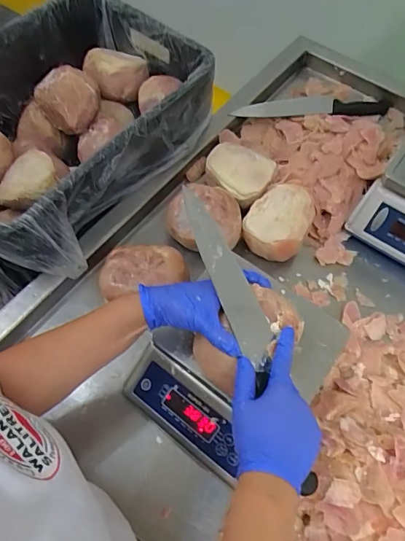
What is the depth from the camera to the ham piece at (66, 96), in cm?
86.8
